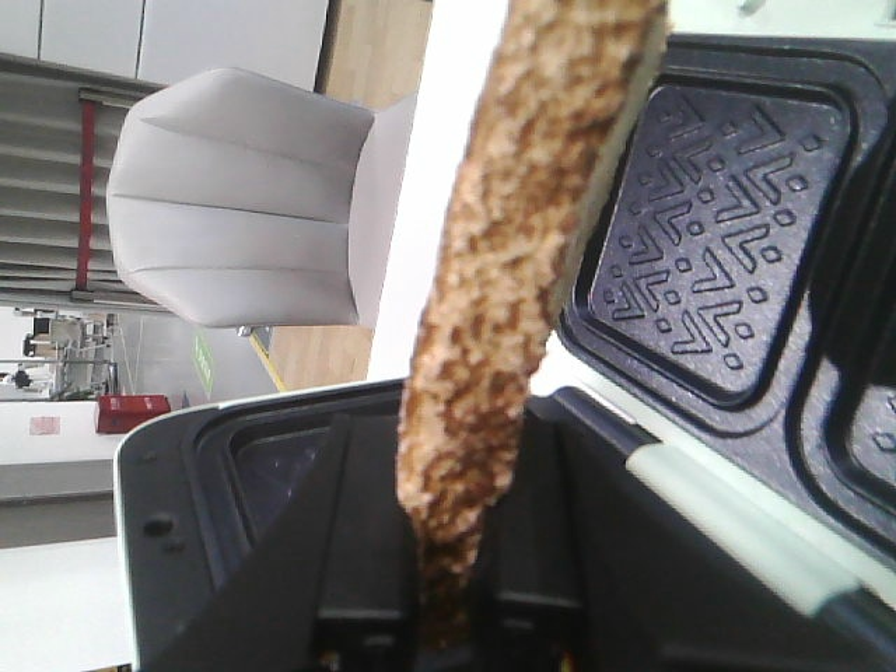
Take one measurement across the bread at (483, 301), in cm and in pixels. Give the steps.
True size: about 1.5 cm
Opposite edges: (434, 285), (554, 324)
Size in the image = sqrt((554 - 434)^2 + (324 - 285)^2) = 126 px
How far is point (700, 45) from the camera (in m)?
0.248
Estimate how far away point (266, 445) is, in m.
0.250
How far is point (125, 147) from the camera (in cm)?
131.6
